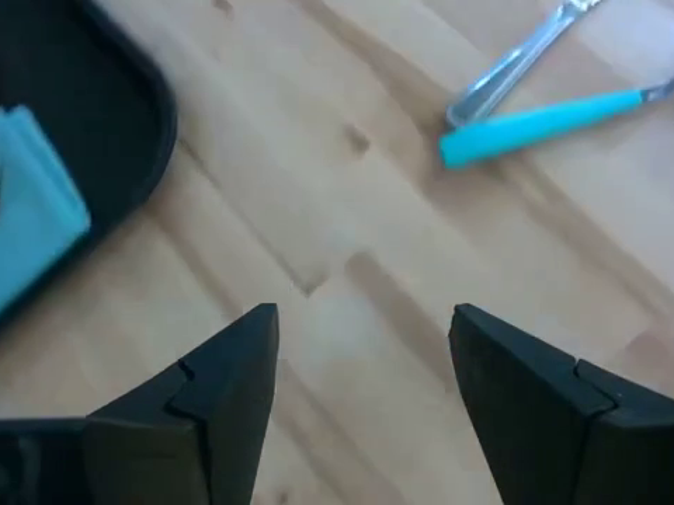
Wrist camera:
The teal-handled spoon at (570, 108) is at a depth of 250 millimetres.
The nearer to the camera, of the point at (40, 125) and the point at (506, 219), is the point at (506, 219).
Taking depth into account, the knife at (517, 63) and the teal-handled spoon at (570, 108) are 44 millimetres apart.
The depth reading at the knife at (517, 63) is 270 millimetres.
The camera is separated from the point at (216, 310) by 266 millimetres.
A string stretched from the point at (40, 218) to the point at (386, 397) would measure 237 millimetres.
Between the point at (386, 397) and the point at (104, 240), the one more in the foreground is the point at (386, 397).
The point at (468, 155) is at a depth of 255 millimetres.
